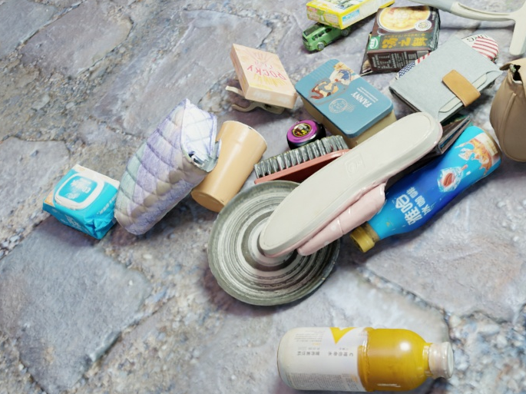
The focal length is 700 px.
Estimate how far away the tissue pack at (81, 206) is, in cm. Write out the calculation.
Opposite edges: (51, 192), (115, 222)
Physical size ≈ 11.2 cm
Apparent size = √((115 − 51)² + (222 − 192)²) = 71 px
Depth = focal length × physical size / apparent size = 700 × 11.2 / 71 = 110.4 cm
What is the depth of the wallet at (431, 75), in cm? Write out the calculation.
Opposite edges: (397, 97), (475, 36)
Physical size ≈ 14.0 cm
Apparent size = √((475 − 397)² + (97 − 36)²) = 99 px
Depth = focal length × physical size / apparent size = 700 × 14.0 / 99 = 99.0 cm
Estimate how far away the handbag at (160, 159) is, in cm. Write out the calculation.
Opposite edges: (214, 115), (118, 223)
Physical size ≈ 21.3 cm
Apparent size = √((214 − 118)² + (223 − 115)²) = 144 px
Depth = focal length × physical size / apparent size = 700 × 21.3 / 144 = 103.5 cm
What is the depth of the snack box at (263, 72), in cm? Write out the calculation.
Opposite edges: (233, 44), (293, 108)
Physical size ≈ 14.4 cm
Apparent size = √((293 − 233)² + (108 − 44)²) = 88 px
Depth = focal length × physical size / apparent size = 700 × 14.4 / 88 = 114.5 cm
